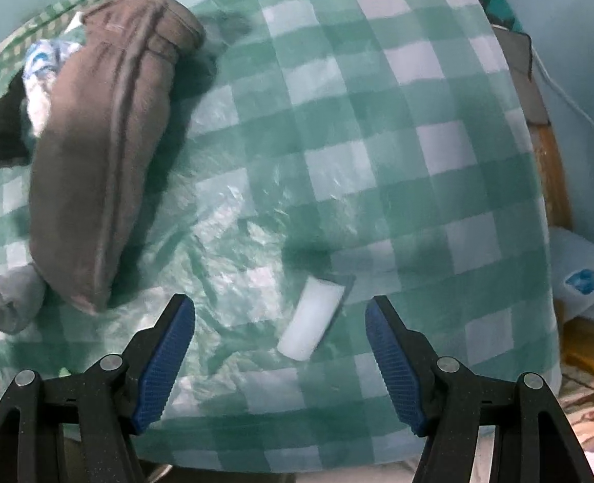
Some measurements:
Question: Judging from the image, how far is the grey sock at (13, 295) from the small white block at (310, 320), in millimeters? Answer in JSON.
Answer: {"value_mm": 211}

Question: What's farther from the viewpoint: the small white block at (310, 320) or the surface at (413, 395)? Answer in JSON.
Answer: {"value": "small white block at (310, 320)"}

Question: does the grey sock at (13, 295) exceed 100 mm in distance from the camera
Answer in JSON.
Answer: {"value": true}

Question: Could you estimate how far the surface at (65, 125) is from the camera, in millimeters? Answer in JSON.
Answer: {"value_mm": 142}

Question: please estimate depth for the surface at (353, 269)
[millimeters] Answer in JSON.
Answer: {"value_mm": 175}

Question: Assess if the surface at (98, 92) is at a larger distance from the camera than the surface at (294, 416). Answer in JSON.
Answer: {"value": false}

